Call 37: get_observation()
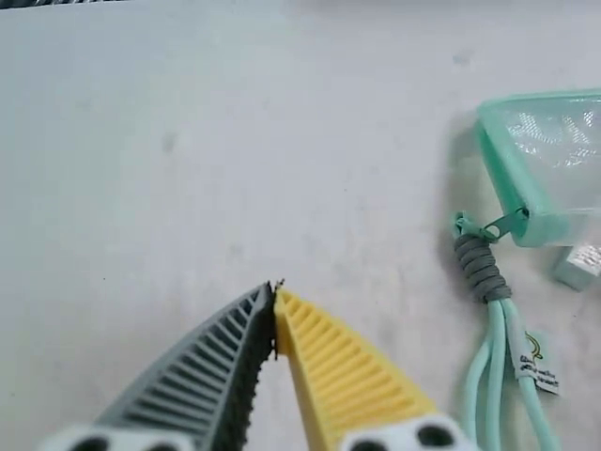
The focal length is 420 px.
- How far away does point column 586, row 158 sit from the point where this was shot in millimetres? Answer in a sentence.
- I'd estimate 244 millimetres.
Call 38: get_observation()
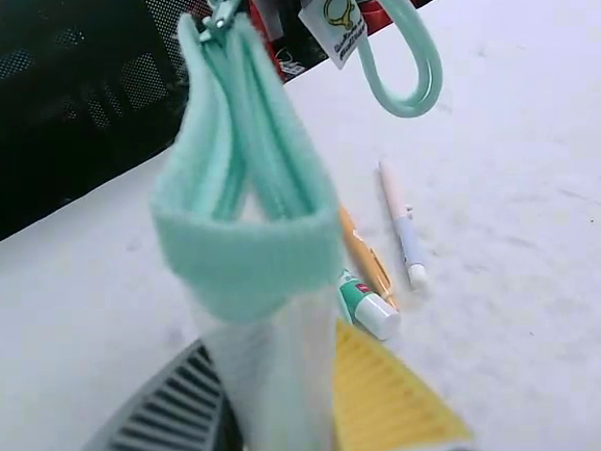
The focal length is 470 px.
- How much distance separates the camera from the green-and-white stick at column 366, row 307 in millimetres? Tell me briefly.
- Maybe 279 millimetres.
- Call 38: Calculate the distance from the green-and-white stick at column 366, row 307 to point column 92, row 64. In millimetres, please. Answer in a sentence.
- They're about 482 millimetres apart.
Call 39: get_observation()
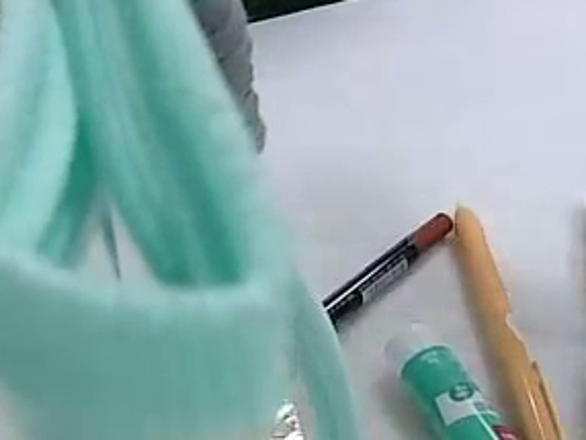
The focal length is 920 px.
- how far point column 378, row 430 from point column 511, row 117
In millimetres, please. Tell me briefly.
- Around 189 millimetres.
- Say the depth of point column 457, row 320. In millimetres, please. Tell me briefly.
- Looks like 337 millimetres.
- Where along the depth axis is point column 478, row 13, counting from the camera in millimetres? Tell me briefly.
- About 505 millimetres.
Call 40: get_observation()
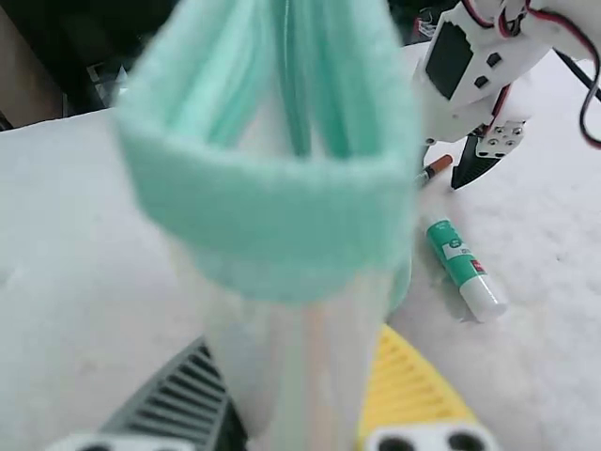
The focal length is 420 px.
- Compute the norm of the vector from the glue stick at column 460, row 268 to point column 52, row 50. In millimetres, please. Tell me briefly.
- About 1489 millimetres, straight-line.
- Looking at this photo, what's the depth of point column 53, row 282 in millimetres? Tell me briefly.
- Roughly 294 millimetres from the viewpoint.
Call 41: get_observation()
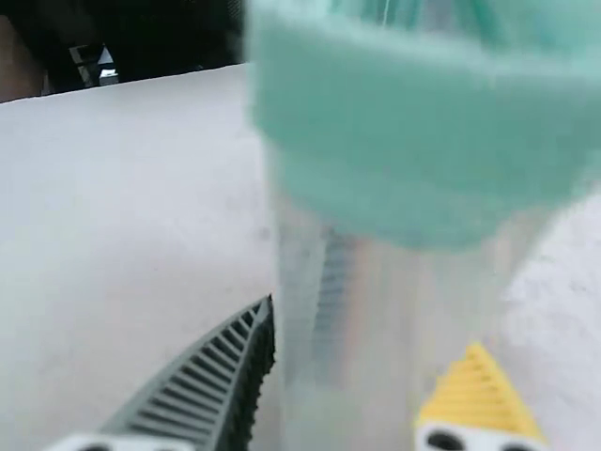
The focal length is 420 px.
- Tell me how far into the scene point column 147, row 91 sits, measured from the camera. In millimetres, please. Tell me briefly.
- Looks like 420 millimetres.
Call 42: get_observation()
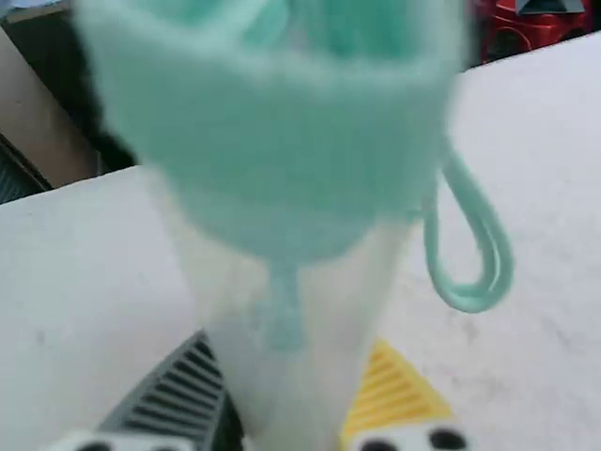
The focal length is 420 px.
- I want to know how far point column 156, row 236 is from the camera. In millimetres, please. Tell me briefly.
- 368 millimetres or so.
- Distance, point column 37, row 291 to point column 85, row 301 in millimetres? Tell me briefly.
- About 49 millimetres, straight-line.
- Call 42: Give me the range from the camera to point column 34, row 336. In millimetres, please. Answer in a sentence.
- It's roughly 307 millimetres from the lens.
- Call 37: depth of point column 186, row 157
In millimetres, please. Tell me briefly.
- 287 millimetres from the camera.
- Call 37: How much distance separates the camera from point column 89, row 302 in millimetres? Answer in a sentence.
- The camera is 228 millimetres from point column 89, row 302.
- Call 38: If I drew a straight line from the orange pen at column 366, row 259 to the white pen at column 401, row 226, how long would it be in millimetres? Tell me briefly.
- ~39 millimetres
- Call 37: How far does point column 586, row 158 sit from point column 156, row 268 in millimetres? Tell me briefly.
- Around 252 millimetres.
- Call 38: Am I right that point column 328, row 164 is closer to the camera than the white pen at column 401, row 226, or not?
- Nope.
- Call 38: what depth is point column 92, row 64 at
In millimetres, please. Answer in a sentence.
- I'd say 575 millimetres.
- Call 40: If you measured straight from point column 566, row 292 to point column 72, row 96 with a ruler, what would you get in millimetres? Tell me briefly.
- Roughly 1570 millimetres.
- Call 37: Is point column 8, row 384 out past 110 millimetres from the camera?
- Yep.
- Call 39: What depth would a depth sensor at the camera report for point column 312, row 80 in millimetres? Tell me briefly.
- 461 millimetres.
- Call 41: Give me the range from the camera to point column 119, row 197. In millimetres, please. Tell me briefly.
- Estimated at 323 millimetres.
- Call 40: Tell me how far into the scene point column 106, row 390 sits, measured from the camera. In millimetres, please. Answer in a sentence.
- It's about 241 millimetres away.
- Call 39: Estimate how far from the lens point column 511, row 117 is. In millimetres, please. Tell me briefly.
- 434 millimetres, roughly.
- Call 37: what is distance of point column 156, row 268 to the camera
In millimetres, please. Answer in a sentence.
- Its depth is about 237 millimetres.
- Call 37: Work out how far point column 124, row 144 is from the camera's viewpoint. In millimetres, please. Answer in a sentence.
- The camera is 300 millimetres from point column 124, row 144.
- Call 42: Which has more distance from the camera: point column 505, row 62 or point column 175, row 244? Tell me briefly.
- Point column 505, row 62, by depth.
